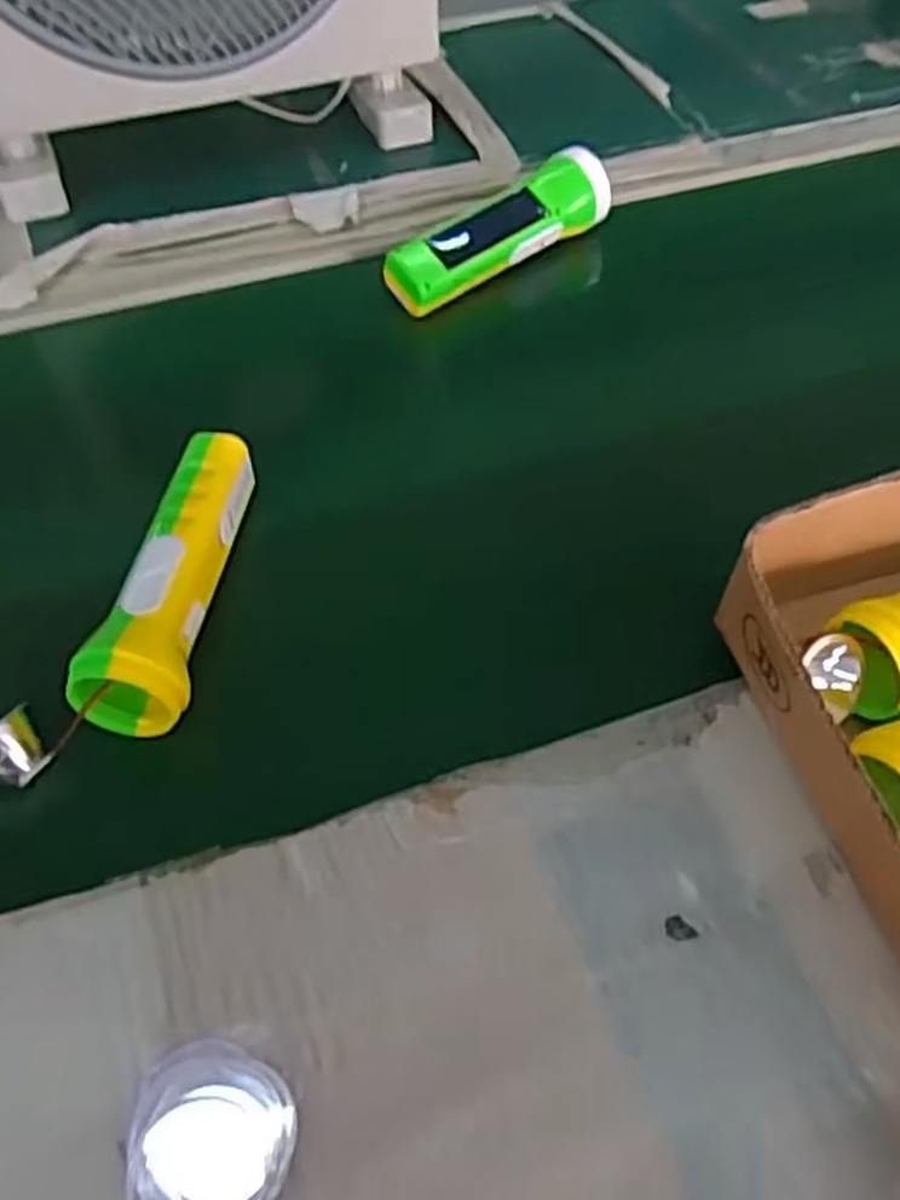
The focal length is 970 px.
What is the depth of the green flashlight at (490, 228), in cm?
64.4
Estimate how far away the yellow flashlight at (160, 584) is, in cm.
47.3
